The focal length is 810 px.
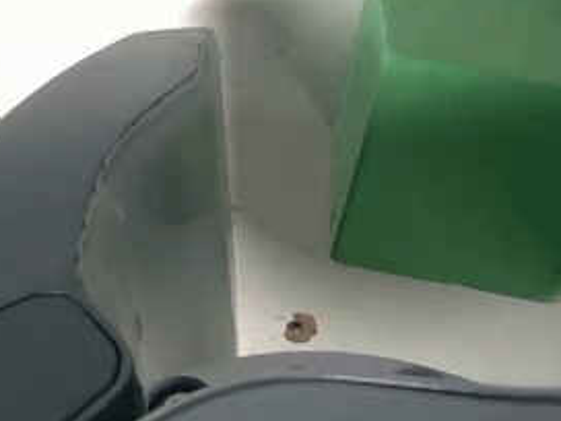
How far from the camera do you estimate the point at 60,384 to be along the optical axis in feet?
0.223

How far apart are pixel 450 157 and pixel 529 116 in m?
0.013

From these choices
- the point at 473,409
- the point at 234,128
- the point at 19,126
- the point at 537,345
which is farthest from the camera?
the point at 537,345

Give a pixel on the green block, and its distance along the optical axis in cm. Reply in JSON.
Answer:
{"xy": [493, 133], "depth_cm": 11.9}

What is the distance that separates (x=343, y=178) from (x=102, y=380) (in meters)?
0.075

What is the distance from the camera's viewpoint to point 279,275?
0.637 ft

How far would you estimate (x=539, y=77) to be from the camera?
11.5 centimetres

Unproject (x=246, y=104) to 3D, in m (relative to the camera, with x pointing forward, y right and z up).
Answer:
(0.166, -0.007, 0.022)

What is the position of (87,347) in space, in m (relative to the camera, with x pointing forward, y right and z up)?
(0.071, -0.017, -0.012)

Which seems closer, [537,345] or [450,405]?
[450,405]

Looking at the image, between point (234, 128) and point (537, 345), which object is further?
point (537, 345)

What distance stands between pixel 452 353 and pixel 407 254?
0.262 ft

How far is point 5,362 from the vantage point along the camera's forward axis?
70mm

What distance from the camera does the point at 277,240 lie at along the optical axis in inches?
7.38

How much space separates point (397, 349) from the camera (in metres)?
0.206

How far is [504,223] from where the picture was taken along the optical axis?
5.04 inches

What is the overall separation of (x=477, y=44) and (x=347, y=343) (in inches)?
4.10

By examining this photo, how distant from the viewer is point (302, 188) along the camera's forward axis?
7.02 inches
